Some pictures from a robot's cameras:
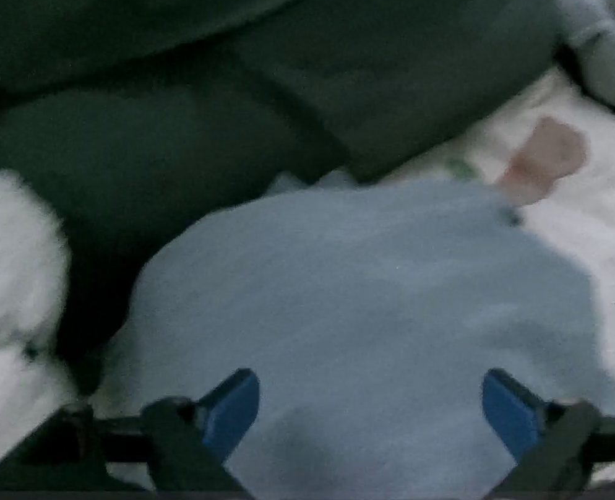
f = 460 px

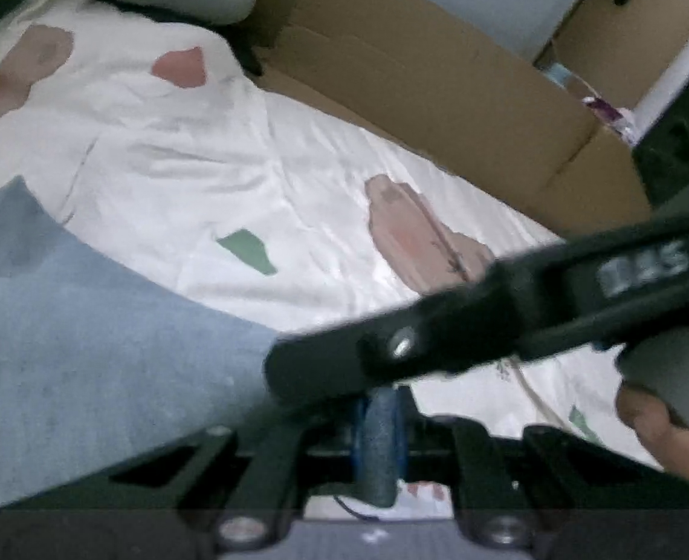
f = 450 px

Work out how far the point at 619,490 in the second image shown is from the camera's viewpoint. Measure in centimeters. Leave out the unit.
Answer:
5.9
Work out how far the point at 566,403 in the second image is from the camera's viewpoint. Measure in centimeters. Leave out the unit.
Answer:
40.6
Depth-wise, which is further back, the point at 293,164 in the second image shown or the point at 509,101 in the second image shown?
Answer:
point at 509,101 in the second image shown
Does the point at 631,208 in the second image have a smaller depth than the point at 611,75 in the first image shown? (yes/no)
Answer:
No
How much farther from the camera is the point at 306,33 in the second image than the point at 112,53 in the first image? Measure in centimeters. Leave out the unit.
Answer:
32.1
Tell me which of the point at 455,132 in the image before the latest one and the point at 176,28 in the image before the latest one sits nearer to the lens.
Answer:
point at 176,28 in the image before the latest one
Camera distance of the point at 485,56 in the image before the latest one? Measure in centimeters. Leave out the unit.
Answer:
43.7
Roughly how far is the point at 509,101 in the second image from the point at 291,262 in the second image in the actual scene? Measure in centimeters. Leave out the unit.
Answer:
45.5
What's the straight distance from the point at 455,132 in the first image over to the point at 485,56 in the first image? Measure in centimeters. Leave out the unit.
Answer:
9.2
